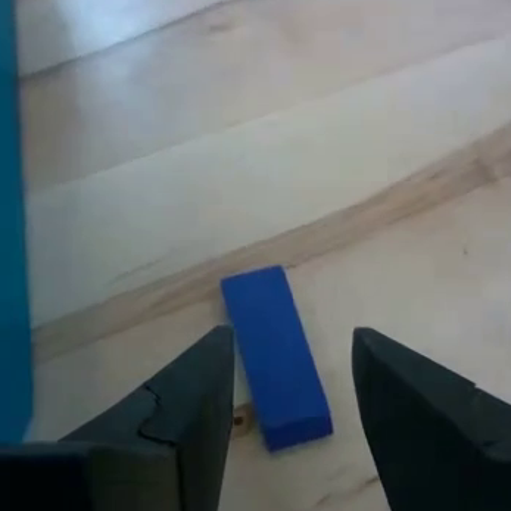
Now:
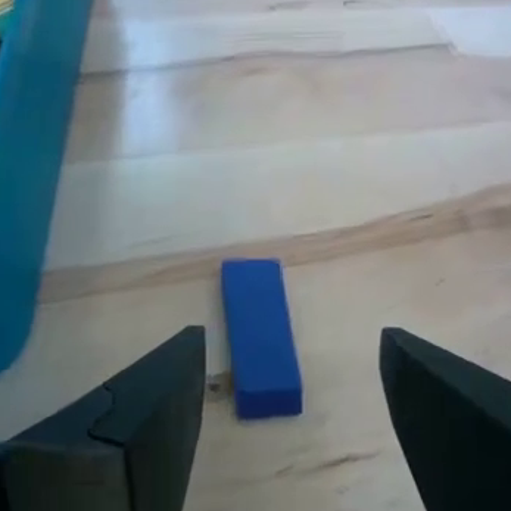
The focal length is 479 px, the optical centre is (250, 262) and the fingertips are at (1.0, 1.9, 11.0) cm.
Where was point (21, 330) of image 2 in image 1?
[23, 404]
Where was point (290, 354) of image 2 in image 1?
[311, 373]
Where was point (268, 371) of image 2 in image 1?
[290, 399]
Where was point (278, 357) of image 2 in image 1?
[298, 380]
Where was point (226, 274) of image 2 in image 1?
[227, 292]
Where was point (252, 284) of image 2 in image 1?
[257, 298]
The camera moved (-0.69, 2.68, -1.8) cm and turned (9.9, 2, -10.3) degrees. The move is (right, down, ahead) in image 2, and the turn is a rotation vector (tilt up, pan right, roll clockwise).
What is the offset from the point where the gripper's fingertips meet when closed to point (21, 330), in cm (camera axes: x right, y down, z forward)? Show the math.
Match in image 1: (23, 404)
Lens distortion: small
Corrected for the turn = (23, 404) rotated by (-9.9, -2, 10.3) degrees = (-44, 454)
Parallax in y = 454 - 330 = 124 px
Pixels from centre = 454 - 262 = 192 px
Depth = (focal length * move down - pixels from centre * move ahead) / parallax = (479 * 2.68 - 192 * (-1.8)) / 124 = (1283.72 - (-345.6)) / 124 = 1629.32 / 124 = 13.1 cm
Right of the camera = (x - centre x) * depth / focal length = (21 - 250) * 13.1 / 479 = -6.3 cm
Down from the camera = (y - centre y) * depth / focal length = (330 - 262) * 13.1 / 479 = 1.9 cm
Offset = (right, down, depth) - fingertips = (-6.3, 1.9, 13.1) - (1.0, 1.9, 11.0) = (-7.3, 0.0, 2.1) cm
Is that point where the fingertips would close? no
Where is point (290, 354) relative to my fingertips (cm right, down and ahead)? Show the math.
Match in image 1: (311, 373)
Lens distortion: small
Corrected for the turn = (311, 373) rotated by (-9.9, -2, 10.3) degrees = (268, 472)
Parallax in y = 472 - 354 = 118 px
Pixels from centre = 472 - 262 = 210 px
Depth = (focal length * move down - pixels from centre * move ahead) / parallax = (479 * 2.68 - 210 * (-1.8)) / 118 = (1283.72 - (-378)) / 118 = 1661.72 / 118 = 14.1 cm
Right of the camera = (x - centre x) * depth / focal length = (290 - 250) * 14.1 / 479 = 1.2 cm
Down from the camera = (y - centre y) * depth / focal length = (354 - 262) * 14.1 / 479 = 2.7 cm
Offset = (right, down, depth) - fingertips = (1.2, 2.7, 14.1) - (1.0, 1.9, 11.0) = (0.2, 0.8, 3.1) cm
Is that point where the fingertips would close? no
